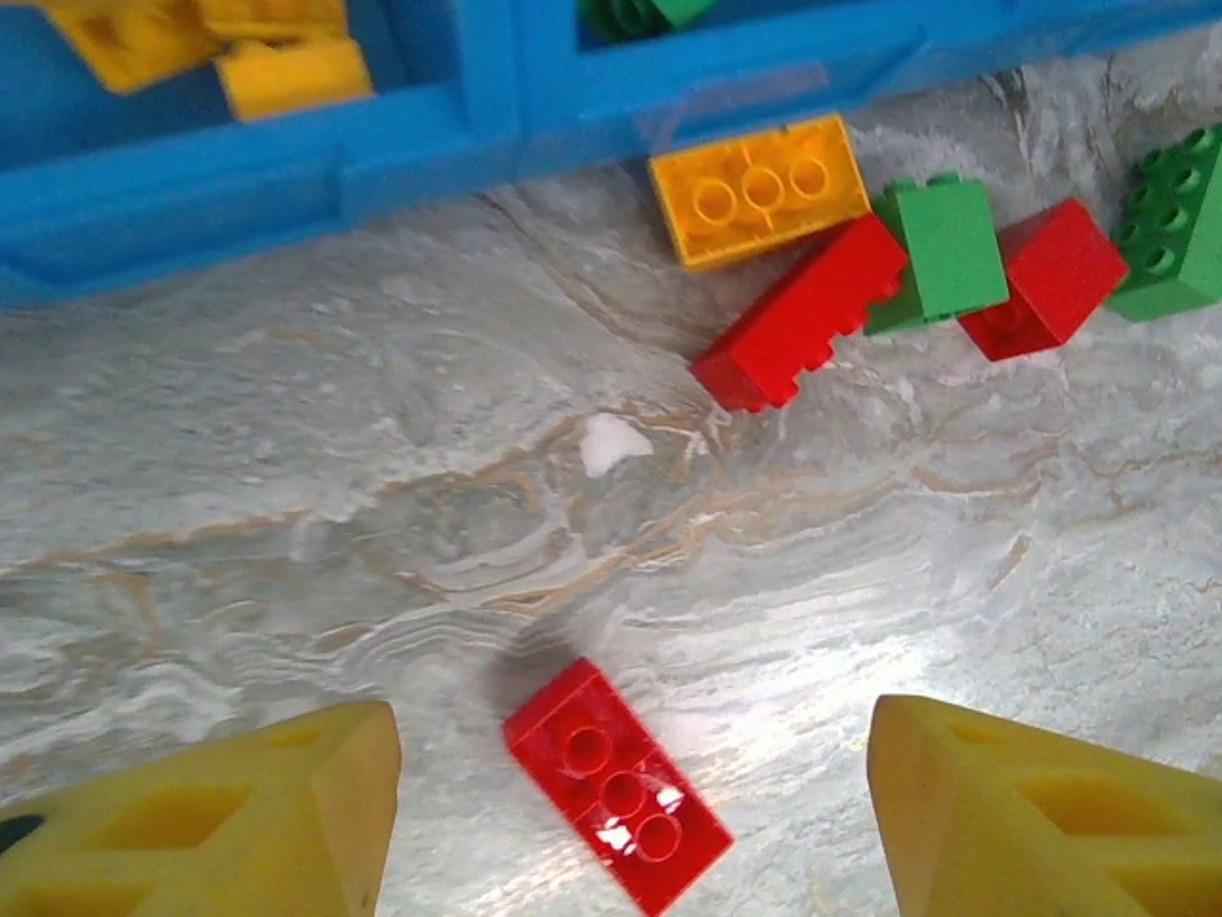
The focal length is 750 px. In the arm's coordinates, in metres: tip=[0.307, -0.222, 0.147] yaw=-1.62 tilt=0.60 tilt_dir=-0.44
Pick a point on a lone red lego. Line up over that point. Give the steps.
Lone red lego: pixel (615, 784)
Going straight down, the gripper lands at: (518, 623)
Error right in the picture ≈ 0.024 m
Error up in the picture ≈ -0.042 m
Picture right, in the arm's axes = (cos(yaw), sin(yaw)) = (cos(-1.62), sin(-1.62)) = (-0.049, -0.999)
Picture up, in the arm's axes = (-sin(yaw), cos(yaw)) = (0.999, -0.049)
Move = error right × picture right + error up × picture up = 0.024 × (-0.049, -0.999) + (-0.042) × (0.999, -0.049) = (-0.043, -0.022) m
Goal = tip + move = (0.307, -0.222) + (-0.043, -0.022) = (0.264, -0.244) m
Distance to move = √((-0.043)² + (-0.022)²) = 0.048 m
Lined up to begin with (within 0.02 m)? 0.048 ≥ 0.02, so no
